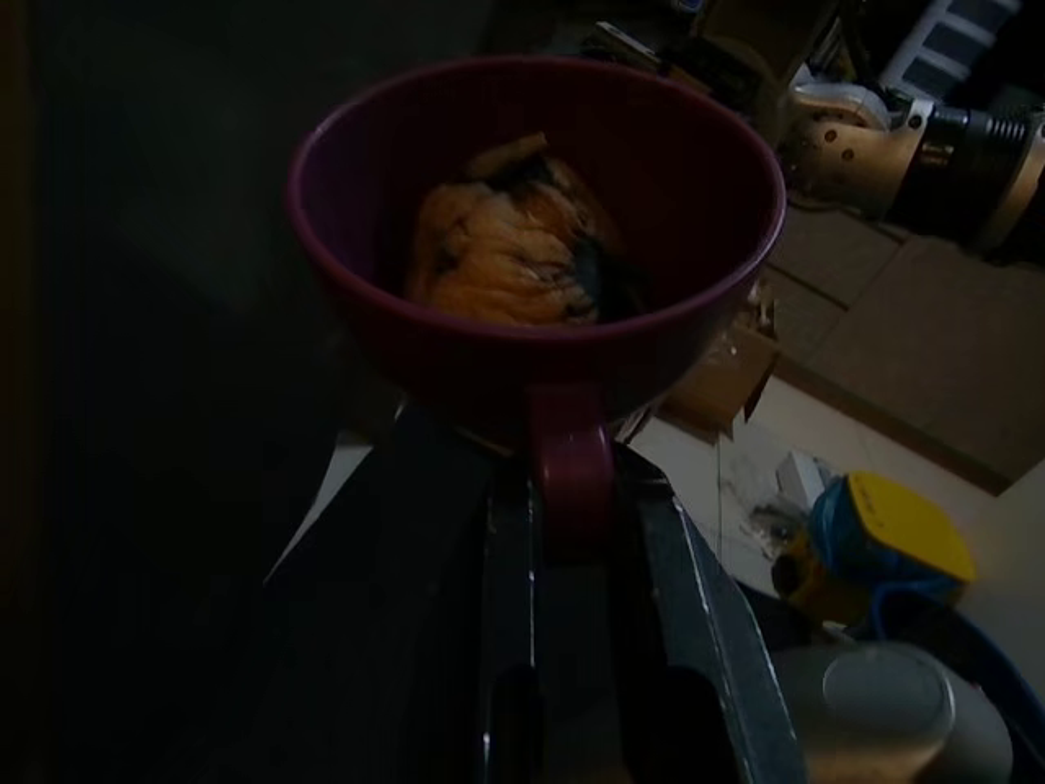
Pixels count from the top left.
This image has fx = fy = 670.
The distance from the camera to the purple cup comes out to 10cm.
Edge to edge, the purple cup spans 8cm.
